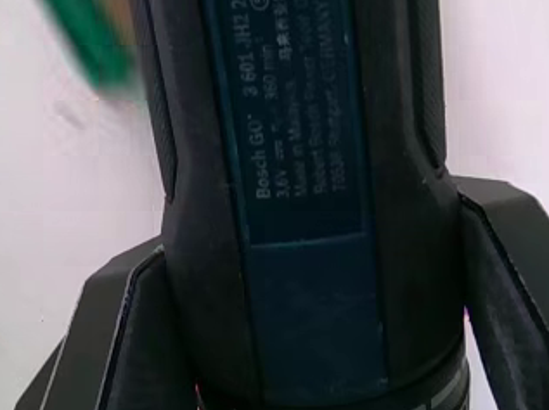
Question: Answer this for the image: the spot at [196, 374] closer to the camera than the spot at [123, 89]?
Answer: Yes

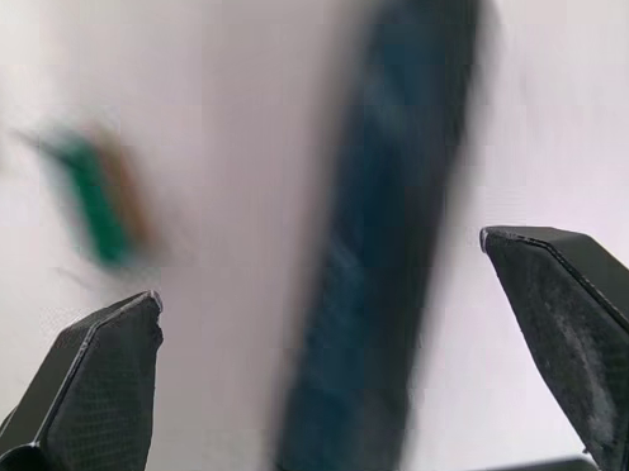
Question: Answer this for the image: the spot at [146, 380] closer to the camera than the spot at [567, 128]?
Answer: Yes

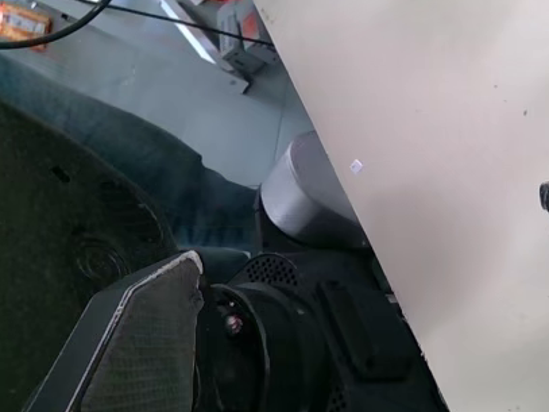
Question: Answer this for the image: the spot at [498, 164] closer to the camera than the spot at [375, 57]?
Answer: Yes

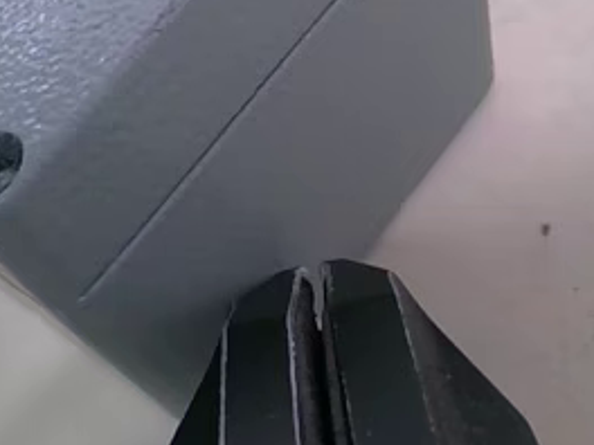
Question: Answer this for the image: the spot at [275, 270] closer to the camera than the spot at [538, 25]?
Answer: Yes

